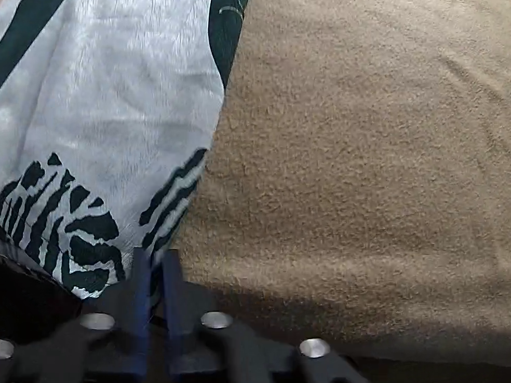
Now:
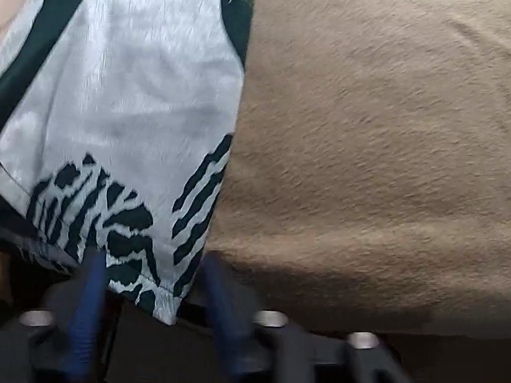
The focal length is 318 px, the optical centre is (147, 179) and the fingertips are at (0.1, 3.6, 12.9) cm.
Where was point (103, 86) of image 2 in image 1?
[78, 87]
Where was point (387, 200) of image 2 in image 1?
[360, 231]
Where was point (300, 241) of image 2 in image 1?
[272, 266]
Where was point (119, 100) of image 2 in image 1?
[93, 104]
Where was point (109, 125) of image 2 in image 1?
[80, 128]
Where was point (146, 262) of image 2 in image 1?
[114, 273]
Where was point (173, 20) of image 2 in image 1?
[159, 26]
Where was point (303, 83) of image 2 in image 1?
[287, 106]
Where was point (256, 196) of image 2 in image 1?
[231, 218]
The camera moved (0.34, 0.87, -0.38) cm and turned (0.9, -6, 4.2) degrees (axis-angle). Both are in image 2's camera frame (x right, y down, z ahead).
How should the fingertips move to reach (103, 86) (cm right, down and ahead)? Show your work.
In image 1: (78, 87)
Lens distortion: small
Corrected for the turn = (78, 87) rotated by (-0.9, 6, -4.2) degrees = (106, 98)
Shift in y = 98 - 86 = 12 px
Pixels from centre = 98 - 179 = -81 px
Depth = (focal length * move down - pixels from centre * move ahead) / shift = (318 * 0.87 - (-81) * (-0.38)) / 12 = (276.66 - 30.78) / 12 = 245.88 / 12 = 20.5 cm
Right of the camera ~ -3.0 cm
Down from the camera ~ -6.2 cm
Offset = (right, down, depth) - fingertips = (-3.0, -6.2, 20.5) - (0.1, 3.6, 12.9) = (-3.1, -9.8, 7.6) cm
If I closed now, would that point be between the fingertips? no
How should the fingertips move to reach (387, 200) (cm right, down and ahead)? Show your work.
In image 1: (360, 231)
Lens distortion: too large to triangulate
Depth by eye ~ 11.0 cm
Right of the camera ~ 10.5 cm
Down from the camera ~ 0.9 cm
Offset = (right, down, depth) - fingertips = (10.5, 0.9, 11.0) - (0.1, 3.6, 12.9) = (10.4, -2.7, -1.9) cm
If I closed now, would that point be between the fingertips? no
